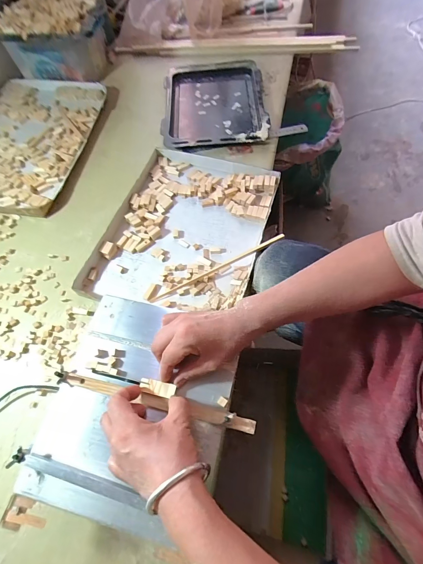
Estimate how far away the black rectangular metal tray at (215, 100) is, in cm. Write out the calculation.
Edges: (160, 124), (270, 124)
Physical size ≈ 30.5 cm
Apparent size = 270 - 160 = 110 px
Focal length ≈ 290 px
Distance = focal length * physical size / apparent size = 290 * 30.5 / 110 = 80.4 cm
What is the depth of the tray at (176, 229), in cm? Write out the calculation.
Edges: (72, 288), (276, 173)
Physical size ≈ 49.2 cm
Apparent size = sqrt((276 - 72)^2 + (288 - 173)^2) = 234 px
Distance = focal length * physical size / apparent size = 290 * 49.2 / 234 = 61.0 cm
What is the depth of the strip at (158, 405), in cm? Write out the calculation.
Edges: (62, 376), (255, 427)
Physical size ≈ 25.9 cm
Apparent size = sqrt((255 - 62)^2 + (427 - 376)^2) = 200 px
Distance = focal length * physical size / apparent size = 290 * 25.9 / 200 = 37.6 cm
